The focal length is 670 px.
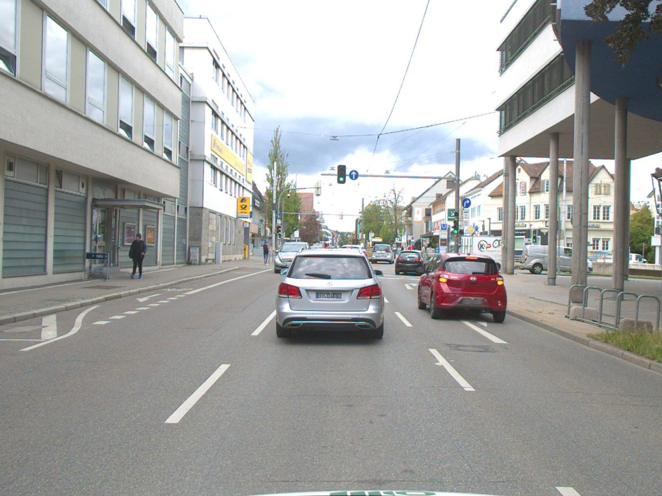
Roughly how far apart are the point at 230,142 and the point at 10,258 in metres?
34.0

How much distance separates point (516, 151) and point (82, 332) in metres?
30.2

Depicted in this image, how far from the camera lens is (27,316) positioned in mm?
13689

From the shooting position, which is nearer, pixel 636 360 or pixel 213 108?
pixel 636 360

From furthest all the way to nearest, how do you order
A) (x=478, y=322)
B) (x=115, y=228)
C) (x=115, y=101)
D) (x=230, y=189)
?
1. (x=230, y=189)
2. (x=115, y=228)
3. (x=115, y=101)
4. (x=478, y=322)

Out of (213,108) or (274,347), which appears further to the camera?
(213,108)

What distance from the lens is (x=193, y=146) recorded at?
140 ft

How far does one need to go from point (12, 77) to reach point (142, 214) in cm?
1487

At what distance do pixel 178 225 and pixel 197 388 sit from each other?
32.9 meters

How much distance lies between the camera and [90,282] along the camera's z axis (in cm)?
2393

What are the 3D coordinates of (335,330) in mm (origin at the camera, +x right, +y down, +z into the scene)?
(70, 1217, 10347)

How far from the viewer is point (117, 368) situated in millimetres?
8398

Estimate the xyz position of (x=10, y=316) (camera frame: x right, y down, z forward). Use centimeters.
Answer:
(-629, 128, 1327)

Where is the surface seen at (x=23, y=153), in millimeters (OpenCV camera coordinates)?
(-8720, -2556, 19163)

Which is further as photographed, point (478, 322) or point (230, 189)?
point (230, 189)

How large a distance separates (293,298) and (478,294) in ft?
18.5

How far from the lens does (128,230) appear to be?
1230 inches

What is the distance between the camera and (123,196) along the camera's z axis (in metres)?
29.6

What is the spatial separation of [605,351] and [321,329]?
188 inches

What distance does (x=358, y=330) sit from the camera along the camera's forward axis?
10273mm

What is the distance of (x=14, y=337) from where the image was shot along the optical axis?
11.3 m

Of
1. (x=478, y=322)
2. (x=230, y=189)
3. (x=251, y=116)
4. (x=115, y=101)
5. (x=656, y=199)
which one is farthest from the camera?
(x=251, y=116)

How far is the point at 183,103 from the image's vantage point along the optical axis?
36.1 metres
